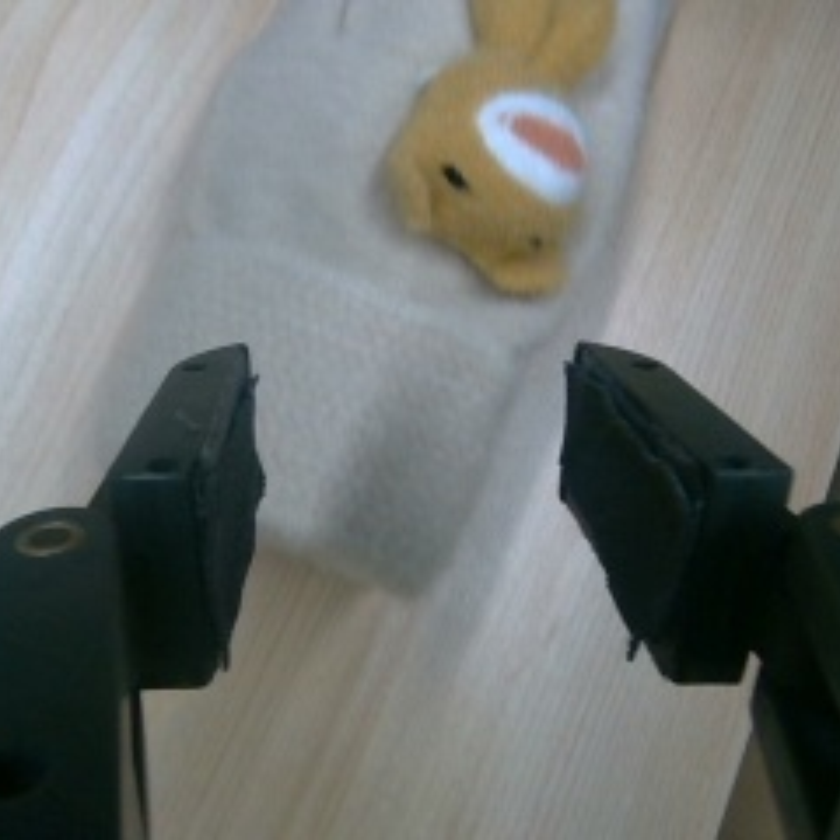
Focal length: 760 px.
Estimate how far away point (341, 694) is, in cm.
17.0
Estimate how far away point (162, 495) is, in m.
0.077
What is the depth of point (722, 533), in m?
0.076
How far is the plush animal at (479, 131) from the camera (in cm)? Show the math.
Real size: about 3.3 cm
Opposite edges: (409, 117), (584, 152)
Size in the image = sqrt((584 - 409)^2 + (152 - 117)^2) = 178 px
Depth = focal length * real size / size in the image = 760 * 3.3 / 178 = 14.1 cm
